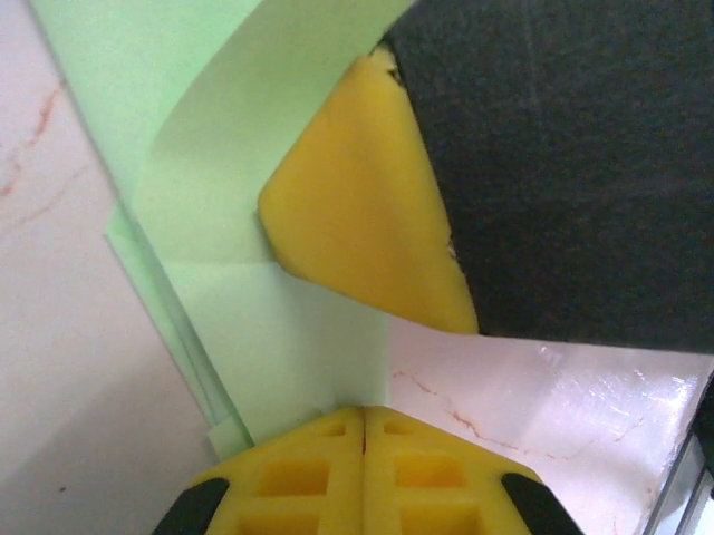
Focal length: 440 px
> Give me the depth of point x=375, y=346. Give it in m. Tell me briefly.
0.097 m, roughly.
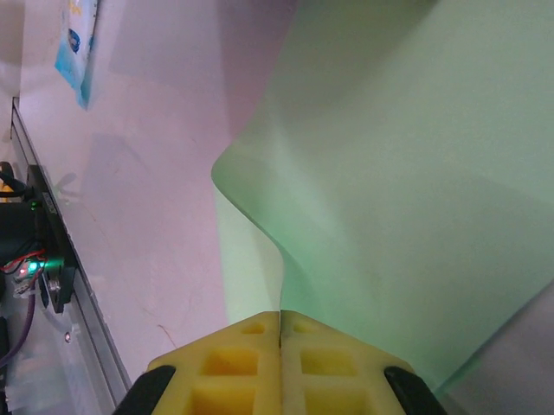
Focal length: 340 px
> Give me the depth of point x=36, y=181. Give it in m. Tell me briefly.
0.393 m, roughly.
